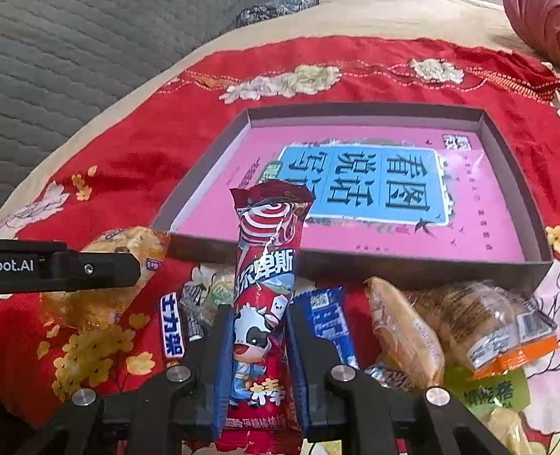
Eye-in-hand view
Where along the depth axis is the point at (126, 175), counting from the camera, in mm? 369 millimeters
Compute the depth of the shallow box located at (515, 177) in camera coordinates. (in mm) 213 millimeters
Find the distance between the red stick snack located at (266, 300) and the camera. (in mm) 111 millimeters
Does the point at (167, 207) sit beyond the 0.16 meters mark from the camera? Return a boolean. True
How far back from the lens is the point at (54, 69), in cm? 51.6 centimeters
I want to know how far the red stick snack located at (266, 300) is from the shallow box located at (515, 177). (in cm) 24.4 centimeters
